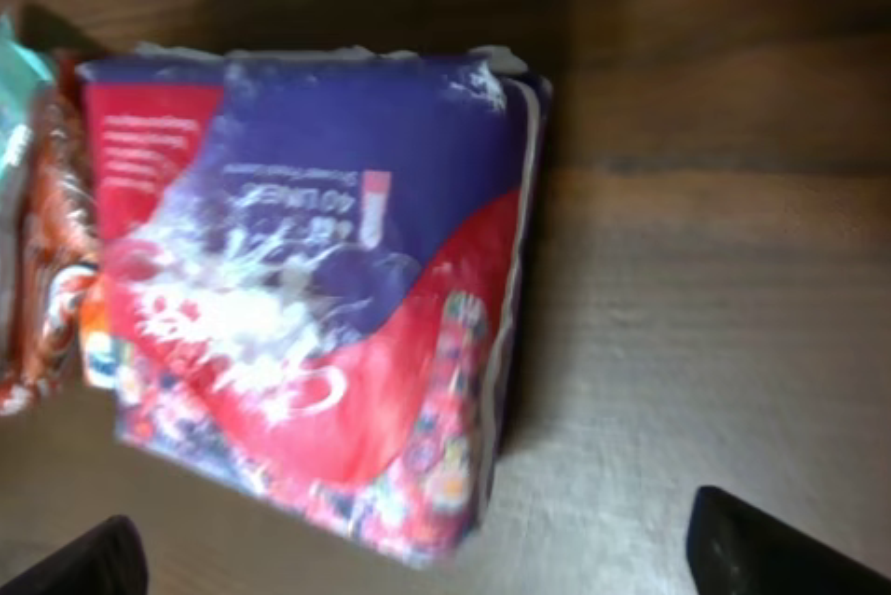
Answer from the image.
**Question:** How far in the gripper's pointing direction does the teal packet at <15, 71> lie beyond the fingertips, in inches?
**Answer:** Looks like 7.4 in.

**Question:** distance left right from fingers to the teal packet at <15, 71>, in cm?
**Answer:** Estimate: 15.3 cm left.

